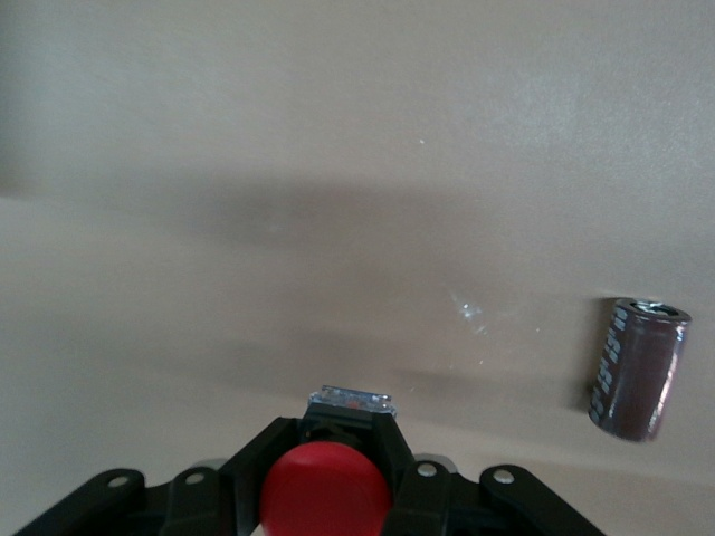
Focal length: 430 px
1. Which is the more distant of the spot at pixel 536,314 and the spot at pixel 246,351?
spot at pixel 246,351
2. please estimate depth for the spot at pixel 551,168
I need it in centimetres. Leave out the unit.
20.2
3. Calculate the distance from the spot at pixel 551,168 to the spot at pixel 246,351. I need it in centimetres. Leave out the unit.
19.0
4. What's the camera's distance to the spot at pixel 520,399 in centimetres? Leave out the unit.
23.1
